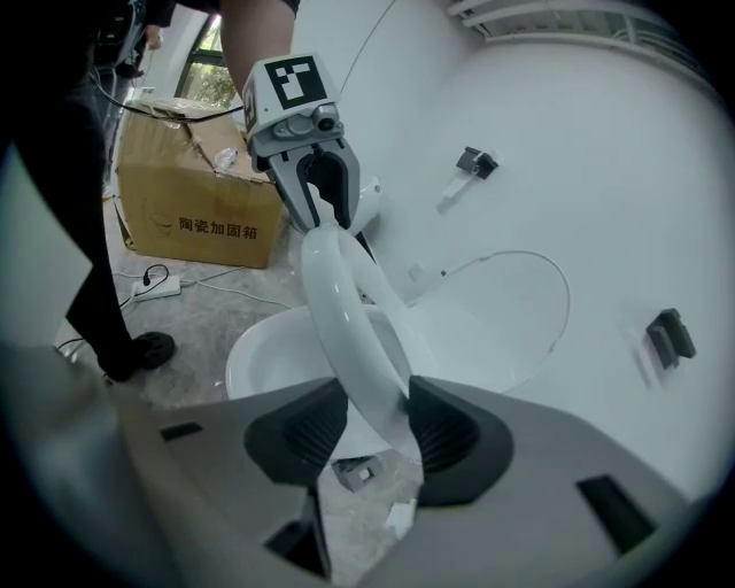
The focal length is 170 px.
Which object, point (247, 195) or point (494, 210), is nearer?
point (247, 195)

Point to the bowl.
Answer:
(268, 345)

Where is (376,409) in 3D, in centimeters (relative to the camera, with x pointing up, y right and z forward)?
(-7.5, 0.3, 9.8)

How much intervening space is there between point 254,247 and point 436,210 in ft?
3.556

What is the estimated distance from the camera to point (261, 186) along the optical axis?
0.571 meters

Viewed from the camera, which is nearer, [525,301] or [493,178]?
[525,301]

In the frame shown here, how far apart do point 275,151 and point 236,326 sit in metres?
0.756

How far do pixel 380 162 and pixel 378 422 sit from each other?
201.5 centimetres

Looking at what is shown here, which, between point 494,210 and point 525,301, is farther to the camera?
point 494,210

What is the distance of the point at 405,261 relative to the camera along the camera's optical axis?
118.9 centimetres

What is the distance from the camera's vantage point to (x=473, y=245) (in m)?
0.799

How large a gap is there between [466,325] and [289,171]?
1.722ft

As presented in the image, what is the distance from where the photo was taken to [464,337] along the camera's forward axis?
451 mm

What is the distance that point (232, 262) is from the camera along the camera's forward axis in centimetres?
76.0

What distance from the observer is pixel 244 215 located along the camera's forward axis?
2.038ft

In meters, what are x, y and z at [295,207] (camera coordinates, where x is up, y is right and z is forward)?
(0.089, -0.080, 0.163)

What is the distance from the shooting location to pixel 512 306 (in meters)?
0.383

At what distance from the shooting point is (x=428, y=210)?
1.067m
